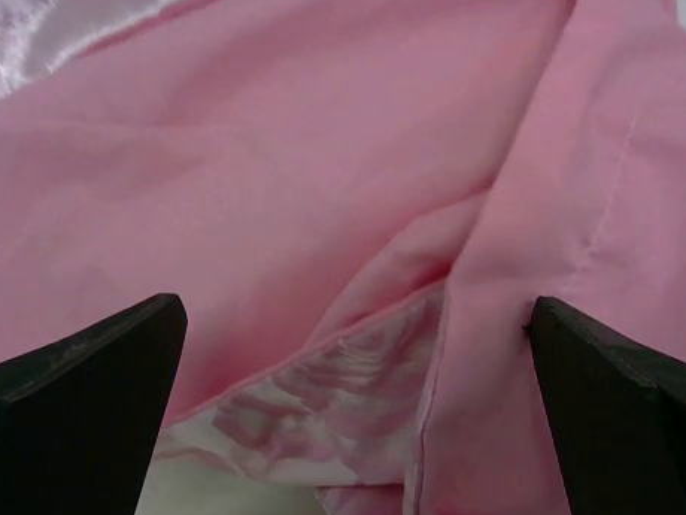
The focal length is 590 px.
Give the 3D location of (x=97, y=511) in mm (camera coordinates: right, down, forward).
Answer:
(-45, 47, 111)

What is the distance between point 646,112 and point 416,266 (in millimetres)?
79

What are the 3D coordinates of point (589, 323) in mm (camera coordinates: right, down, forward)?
(51, 13, 117)

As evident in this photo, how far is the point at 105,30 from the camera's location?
0.263 m

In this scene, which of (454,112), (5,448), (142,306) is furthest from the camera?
(454,112)

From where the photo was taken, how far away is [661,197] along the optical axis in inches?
6.17

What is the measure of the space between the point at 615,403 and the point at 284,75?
6.92 inches

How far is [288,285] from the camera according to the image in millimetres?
209

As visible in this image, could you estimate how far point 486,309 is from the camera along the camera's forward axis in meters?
0.143

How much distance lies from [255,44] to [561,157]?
0.434 ft

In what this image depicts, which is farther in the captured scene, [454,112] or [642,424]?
[454,112]

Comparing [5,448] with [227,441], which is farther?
[227,441]

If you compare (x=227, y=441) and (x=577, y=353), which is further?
(x=227, y=441)

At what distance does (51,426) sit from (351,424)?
0.356 ft

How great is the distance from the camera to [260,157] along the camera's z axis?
0.224m

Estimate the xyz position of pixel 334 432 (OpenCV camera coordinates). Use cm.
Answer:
(-0.2, 5.7, 19.1)

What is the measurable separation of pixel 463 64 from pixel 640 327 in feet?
0.351

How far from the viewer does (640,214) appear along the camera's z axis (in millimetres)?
155

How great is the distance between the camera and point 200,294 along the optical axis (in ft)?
0.718

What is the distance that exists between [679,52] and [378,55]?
0.101 metres

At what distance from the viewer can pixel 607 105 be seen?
0.158 meters

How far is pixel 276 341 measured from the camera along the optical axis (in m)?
0.208

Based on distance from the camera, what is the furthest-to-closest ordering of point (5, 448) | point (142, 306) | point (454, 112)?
point (454, 112) > point (142, 306) > point (5, 448)
